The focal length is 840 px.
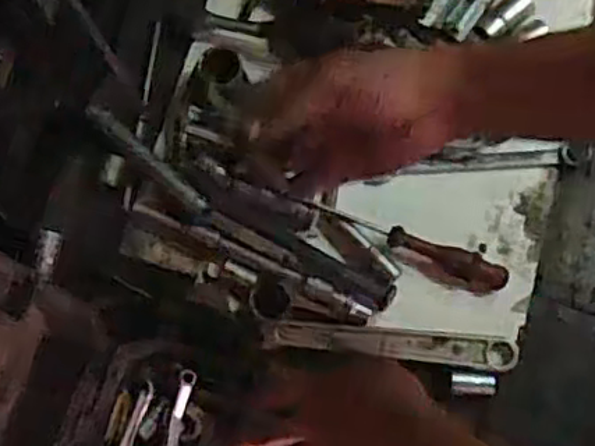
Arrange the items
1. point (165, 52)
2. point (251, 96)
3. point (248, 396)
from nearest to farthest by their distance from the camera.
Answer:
point (251, 96), point (248, 396), point (165, 52)

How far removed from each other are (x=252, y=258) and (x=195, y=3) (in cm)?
25.8

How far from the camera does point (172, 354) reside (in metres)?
0.700

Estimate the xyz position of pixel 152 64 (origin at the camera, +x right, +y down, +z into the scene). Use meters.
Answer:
(-0.134, -0.146, 0.771)

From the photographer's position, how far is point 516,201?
2.529ft

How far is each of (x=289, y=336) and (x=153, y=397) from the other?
125 millimetres

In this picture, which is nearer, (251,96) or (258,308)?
(251,96)

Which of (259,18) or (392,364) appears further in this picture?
(259,18)

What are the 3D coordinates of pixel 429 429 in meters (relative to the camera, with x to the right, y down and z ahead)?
(0.083, 0.129, 0.529)

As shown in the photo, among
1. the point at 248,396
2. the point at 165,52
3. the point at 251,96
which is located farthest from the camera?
the point at 165,52

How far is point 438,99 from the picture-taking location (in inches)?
18.80

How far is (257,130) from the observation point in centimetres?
49.1

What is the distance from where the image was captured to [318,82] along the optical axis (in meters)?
0.492

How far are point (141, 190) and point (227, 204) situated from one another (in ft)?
0.253

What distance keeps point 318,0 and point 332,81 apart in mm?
328

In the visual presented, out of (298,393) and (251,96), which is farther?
(298,393)

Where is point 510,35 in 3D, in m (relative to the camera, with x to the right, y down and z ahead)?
(0.199, -0.175, 0.792)

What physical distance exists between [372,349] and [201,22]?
0.343 meters

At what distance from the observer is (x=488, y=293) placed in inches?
29.20

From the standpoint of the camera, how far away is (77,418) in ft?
2.192

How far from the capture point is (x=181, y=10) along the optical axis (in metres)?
0.795

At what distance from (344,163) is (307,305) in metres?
0.222

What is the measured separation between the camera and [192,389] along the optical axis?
0.686 m
